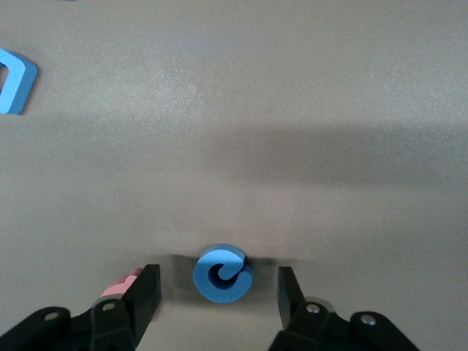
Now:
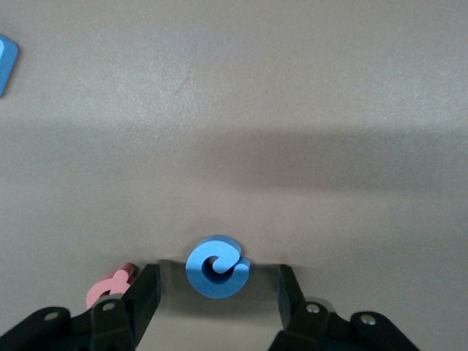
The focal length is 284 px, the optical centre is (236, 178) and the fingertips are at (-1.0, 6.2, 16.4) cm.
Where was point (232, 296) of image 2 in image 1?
[236, 300]
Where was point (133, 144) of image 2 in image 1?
[144, 142]
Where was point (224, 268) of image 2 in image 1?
[229, 275]
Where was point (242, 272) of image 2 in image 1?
[245, 279]
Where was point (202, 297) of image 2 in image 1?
[206, 300]
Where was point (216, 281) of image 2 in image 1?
[220, 287]
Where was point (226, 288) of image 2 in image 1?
[230, 293]
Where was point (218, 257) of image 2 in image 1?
[223, 264]
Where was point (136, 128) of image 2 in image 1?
[147, 126]
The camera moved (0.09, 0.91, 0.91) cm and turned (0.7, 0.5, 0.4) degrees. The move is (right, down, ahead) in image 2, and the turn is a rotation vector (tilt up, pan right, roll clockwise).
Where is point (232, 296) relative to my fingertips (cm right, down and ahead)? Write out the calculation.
Same point in image 1: (236, 300)
Lens distortion: small
With the camera's turn undone = (236, 300) rotated by (-0.7, -0.5, -0.4) degrees = (234, 304)
Parallax in y = 304 - 296 = 8 px, too small to triangulate
Estimated depth: about 15.7 cm
Right of the camera = (x - centre x) * depth / focal length = (232 - 236) * 15.7 / 284 = -0.2 cm
Down from the camera = (y - centre y) * depth / focal length = (296 - 178) * 15.7 / 284 = 6.5 cm
From the fingertips = (right, down, depth) - fingertips = (-0.2, 6.5, 15.7) - (-1.0, 6.2, 16.4) = (0.8, 0.3, -0.7) cm
Would the fingertips close on that exact spot? yes
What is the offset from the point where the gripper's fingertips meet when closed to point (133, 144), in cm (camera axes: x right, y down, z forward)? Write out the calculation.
Same point in image 1: (144, 142)
Lens distortion: small
With the camera's turn undone = (144, 142) rotated by (-0.7, -0.5, -0.4) degrees = (141, 146)
Parallax in x = 141 - 133 = 8 px, too small to triangulate
Estimated depth: about 14.6 cm
Right of the camera = (x - centre x) * depth / focal length = (133 - 236) * 14.6 / 284 = -5.3 cm
Down from the camera = (y - centre y) * depth / focal length = (144 - 178) * 14.6 / 284 = -1.7 cm
From the fingertips = (right, down, depth) - fingertips = (-5.3, -1.7, 14.6) - (-1.0, 6.2, 16.4) = (-4.3, -7.9, -1.8) cm
Would the fingertips close on that exact spot? no
